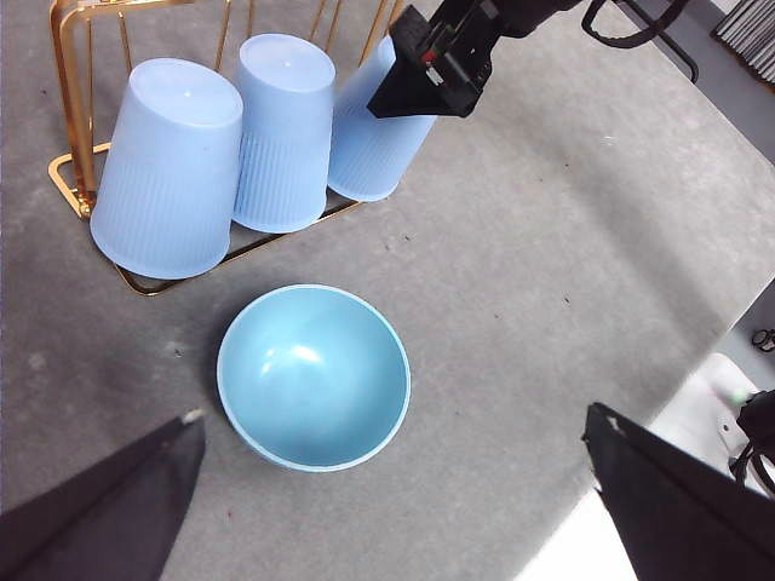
Of the cup seen at <167, 187> and the bowl seen at <313, 366>, the one with the larger depth is the bowl.
The overall length of the cup seen at <167, 187> works out to 12.5 cm.
